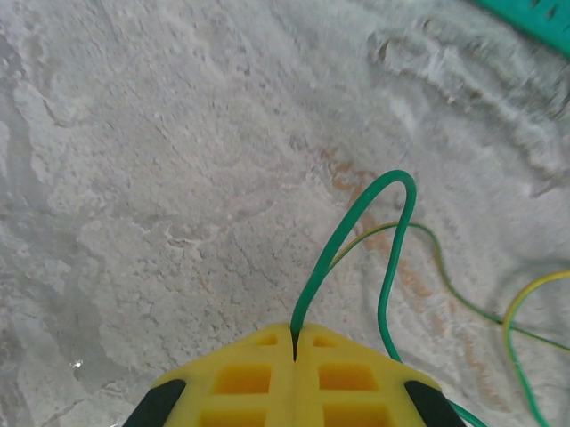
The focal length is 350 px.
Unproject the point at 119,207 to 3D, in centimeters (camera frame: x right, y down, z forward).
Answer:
(-6.2, -0.2, 12.7)

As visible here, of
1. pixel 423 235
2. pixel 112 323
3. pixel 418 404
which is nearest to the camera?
pixel 418 404

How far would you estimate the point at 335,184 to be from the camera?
0.139 metres

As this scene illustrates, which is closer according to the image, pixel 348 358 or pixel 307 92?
pixel 348 358

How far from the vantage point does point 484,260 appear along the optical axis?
14.3 centimetres

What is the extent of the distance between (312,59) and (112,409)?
0.151m

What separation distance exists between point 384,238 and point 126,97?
11.4 cm

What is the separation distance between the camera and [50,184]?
125 mm

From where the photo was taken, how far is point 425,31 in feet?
0.510

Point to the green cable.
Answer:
(346, 223)

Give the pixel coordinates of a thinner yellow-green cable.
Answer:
(448,284)

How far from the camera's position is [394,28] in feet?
0.504

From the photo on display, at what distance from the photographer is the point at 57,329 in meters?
0.118

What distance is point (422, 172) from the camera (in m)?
0.145

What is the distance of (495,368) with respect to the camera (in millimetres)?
137

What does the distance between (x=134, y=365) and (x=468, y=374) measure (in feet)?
0.411

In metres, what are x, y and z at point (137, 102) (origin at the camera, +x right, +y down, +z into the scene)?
(-0.058, -0.043, 0.133)

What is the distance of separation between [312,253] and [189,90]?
8.0 cm

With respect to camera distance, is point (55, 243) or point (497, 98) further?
point (497, 98)
